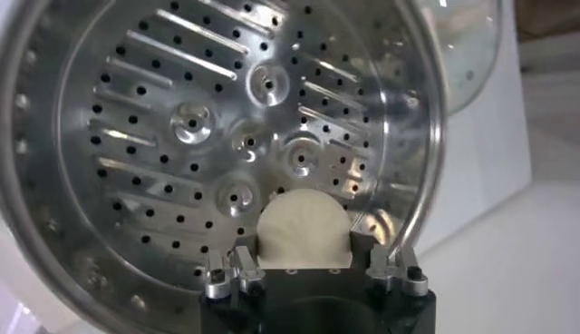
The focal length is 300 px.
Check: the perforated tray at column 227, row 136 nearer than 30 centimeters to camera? yes
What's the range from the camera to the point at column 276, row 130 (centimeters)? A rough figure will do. 27 centimeters.
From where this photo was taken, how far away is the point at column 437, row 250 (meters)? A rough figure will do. About 0.58 meters.
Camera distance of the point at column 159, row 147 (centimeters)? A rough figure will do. That's 24 centimeters.
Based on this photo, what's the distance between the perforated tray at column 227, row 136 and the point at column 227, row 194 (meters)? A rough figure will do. 0.05 meters
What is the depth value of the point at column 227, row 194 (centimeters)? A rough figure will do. Estimated at 26 centimeters.
